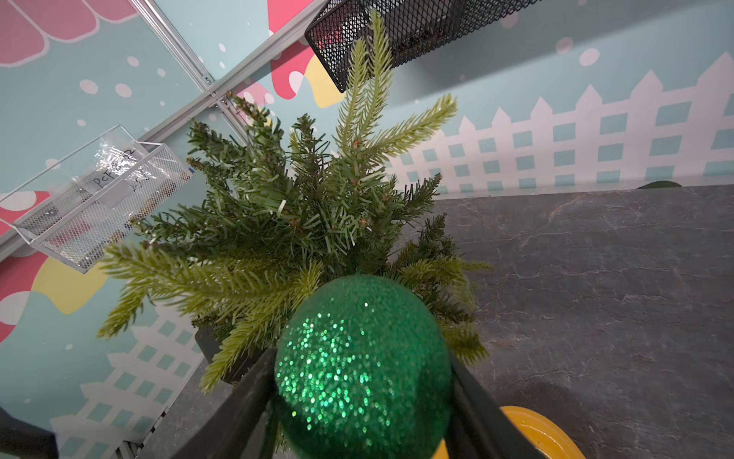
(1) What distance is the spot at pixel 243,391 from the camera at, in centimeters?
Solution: The depth is 7.3 centimeters.
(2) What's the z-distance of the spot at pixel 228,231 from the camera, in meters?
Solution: Around 0.148 meters.
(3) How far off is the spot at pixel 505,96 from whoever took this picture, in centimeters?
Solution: About 44.6 centimeters.
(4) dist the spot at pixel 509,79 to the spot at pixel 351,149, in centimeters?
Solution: Roughly 39.7 centimeters in a straight line.
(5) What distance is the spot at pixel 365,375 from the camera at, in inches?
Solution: Its depth is about 2.8 inches.
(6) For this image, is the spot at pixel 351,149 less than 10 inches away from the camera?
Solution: yes
